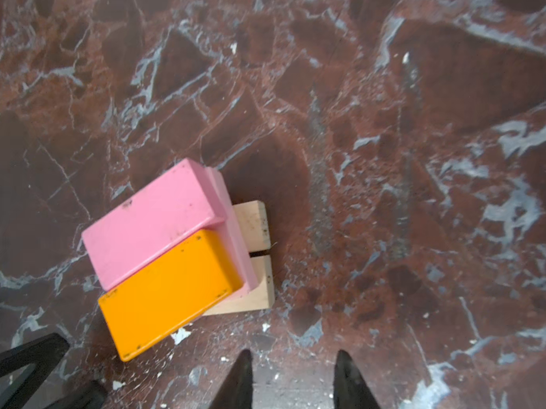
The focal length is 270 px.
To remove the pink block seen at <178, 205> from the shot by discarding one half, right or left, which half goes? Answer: Left.
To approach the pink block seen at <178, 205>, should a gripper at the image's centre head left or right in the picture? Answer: Left.
